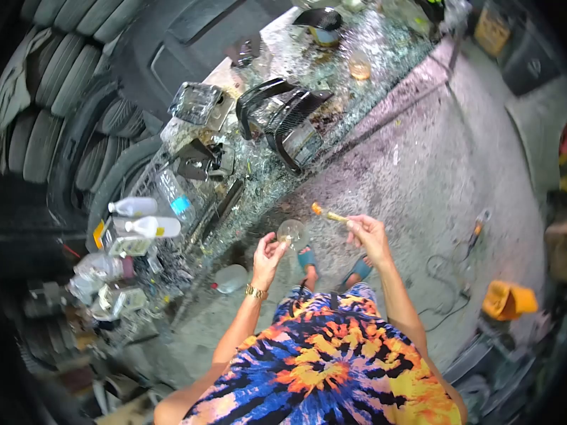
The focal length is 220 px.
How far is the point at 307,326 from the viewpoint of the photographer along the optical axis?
403 millimetres

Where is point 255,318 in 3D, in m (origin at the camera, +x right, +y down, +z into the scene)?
(-0.059, 0.242, 0.451)

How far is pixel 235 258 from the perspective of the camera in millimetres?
1514

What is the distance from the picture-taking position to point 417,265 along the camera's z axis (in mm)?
1140

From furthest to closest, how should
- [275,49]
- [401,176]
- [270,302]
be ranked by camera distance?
1. [270,302]
2. [401,176]
3. [275,49]

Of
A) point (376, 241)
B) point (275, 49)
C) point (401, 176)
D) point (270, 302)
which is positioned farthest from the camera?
point (270, 302)

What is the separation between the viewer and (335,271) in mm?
1319

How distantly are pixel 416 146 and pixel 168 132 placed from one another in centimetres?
143.5

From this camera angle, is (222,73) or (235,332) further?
(222,73)

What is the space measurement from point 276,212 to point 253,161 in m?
0.709

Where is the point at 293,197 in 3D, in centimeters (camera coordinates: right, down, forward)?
(6.6, -10.2, 144.7)

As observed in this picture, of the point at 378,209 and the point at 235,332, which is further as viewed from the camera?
the point at 378,209

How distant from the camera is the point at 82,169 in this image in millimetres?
1124

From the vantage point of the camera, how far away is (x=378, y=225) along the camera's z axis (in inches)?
16.86

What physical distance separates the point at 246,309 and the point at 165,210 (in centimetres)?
71.1

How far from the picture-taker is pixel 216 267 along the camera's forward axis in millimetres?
1549

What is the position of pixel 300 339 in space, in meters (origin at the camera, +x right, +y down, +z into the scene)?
(0.037, 0.238, 0.358)

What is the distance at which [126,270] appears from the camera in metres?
0.865

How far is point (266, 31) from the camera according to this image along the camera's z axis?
0.721m

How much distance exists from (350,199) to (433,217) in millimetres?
565

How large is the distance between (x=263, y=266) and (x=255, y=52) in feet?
2.175

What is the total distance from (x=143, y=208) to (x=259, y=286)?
2.179ft

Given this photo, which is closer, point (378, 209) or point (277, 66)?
point (277, 66)
